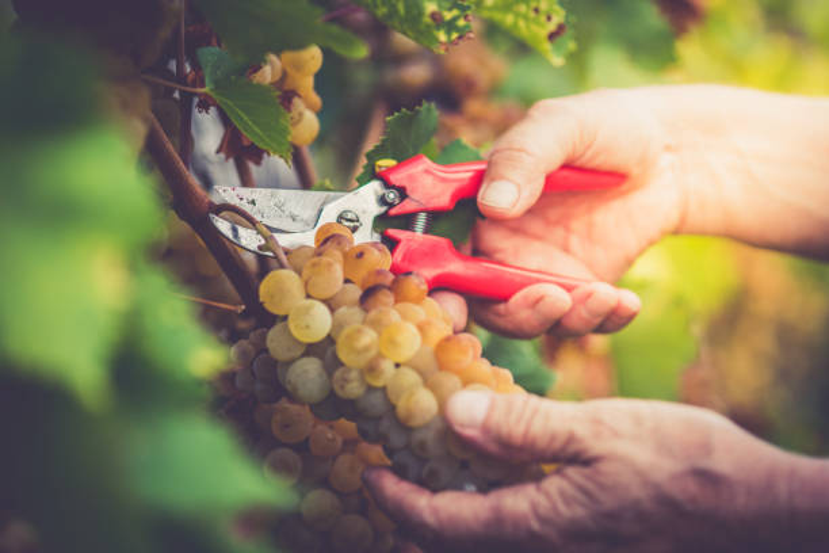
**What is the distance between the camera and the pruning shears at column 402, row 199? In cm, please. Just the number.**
36.6

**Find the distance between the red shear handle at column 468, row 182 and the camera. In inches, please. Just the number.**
15.1

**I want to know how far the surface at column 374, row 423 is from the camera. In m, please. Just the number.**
0.282

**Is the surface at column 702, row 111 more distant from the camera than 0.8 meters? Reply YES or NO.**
NO

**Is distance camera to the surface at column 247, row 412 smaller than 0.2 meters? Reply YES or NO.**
NO

